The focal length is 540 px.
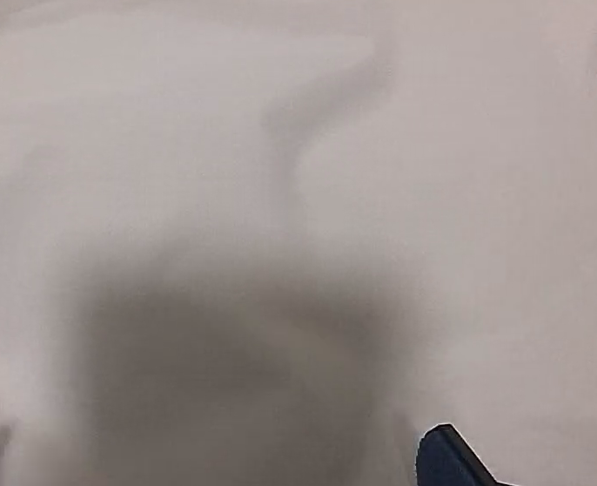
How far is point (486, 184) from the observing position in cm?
15.4

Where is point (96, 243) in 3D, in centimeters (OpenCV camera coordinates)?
(-4.9, 0.0, 12.4)

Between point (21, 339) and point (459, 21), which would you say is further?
point (459, 21)

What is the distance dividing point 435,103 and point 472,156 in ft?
0.064

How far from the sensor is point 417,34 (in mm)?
166

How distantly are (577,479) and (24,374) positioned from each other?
0.157 m

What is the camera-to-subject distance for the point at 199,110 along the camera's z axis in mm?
140

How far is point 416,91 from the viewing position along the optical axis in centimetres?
15.9

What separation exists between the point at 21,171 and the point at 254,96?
0.220 feet

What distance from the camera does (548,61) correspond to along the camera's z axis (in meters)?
0.172

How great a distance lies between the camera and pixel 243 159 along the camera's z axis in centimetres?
13.8

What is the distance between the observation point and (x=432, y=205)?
0.149 meters

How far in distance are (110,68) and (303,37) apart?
58mm

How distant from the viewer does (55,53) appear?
0.142 metres

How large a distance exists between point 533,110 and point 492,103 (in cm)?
1.6

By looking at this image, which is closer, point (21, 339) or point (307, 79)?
point (21, 339)

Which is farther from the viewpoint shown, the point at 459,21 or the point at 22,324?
the point at 459,21

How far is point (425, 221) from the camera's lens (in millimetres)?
147

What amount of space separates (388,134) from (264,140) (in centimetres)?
3.7

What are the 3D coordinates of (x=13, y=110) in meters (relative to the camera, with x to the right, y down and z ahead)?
(-0.080, -0.040, 0.135)

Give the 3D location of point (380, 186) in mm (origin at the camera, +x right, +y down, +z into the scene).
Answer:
(23, -15, 146)
